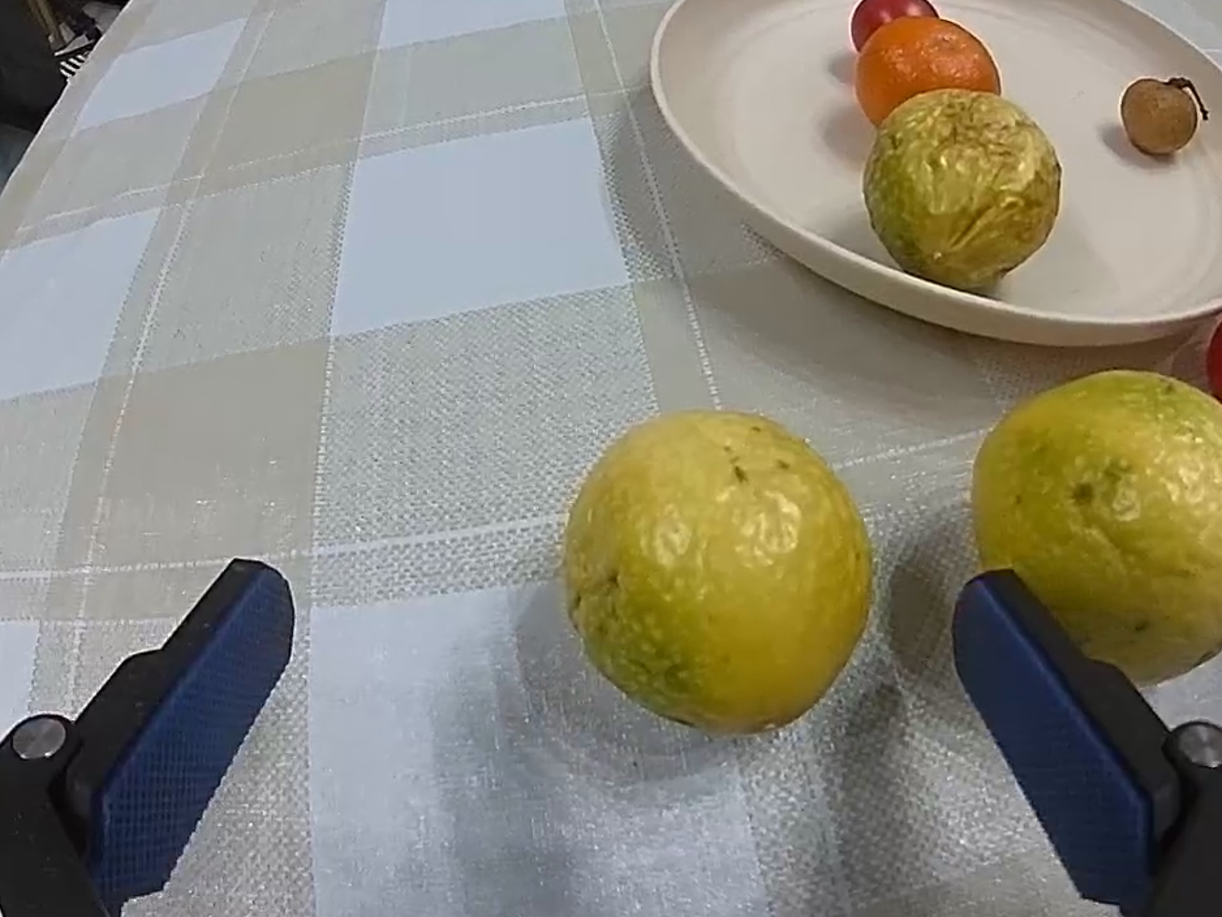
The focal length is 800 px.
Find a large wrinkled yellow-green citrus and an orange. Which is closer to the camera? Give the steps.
Large wrinkled yellow-green citrus: pixel (715, 564), depth: about 10.5 cm
Orange: pixel (917, 52), depth: about 20.0 cm
Depths: 10.5 < 20.0
Closer: large wrinkled yellow-green citrus
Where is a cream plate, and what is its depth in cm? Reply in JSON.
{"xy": [1157, 246], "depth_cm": 18.8}
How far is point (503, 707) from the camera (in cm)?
13.7
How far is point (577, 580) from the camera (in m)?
0.118
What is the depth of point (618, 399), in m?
0.181
